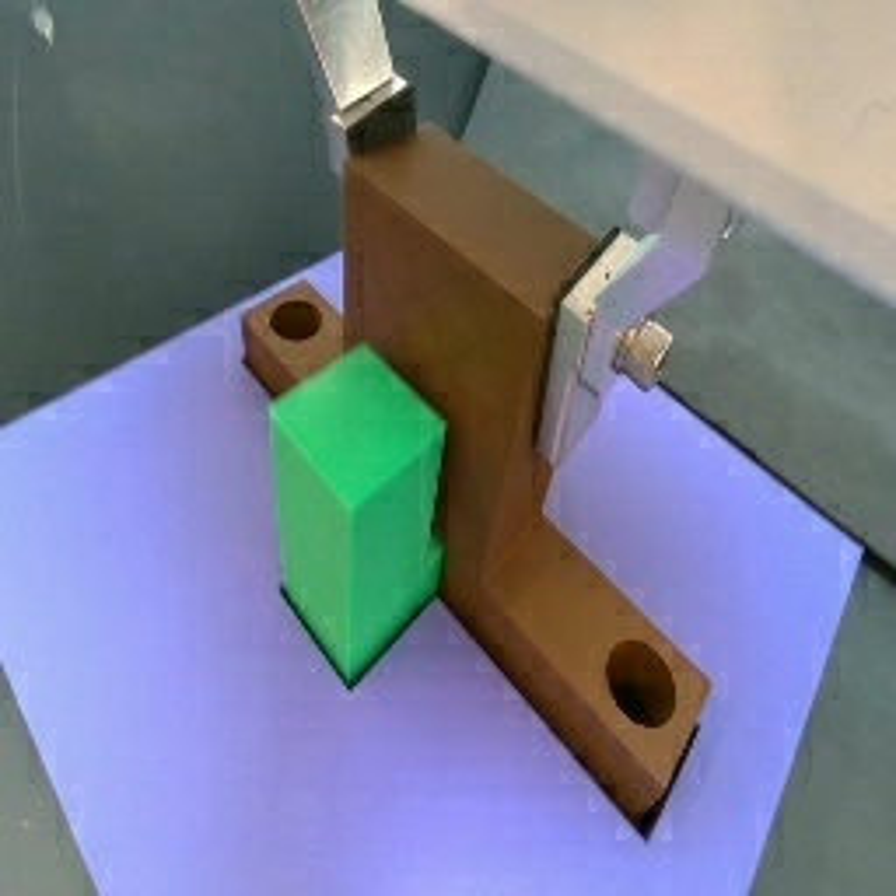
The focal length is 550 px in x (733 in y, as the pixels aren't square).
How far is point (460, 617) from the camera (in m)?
0.164
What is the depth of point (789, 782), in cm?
20.8
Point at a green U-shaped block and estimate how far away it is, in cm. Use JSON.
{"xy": [355, 449], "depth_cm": 12.1}
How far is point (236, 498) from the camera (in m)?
0.176
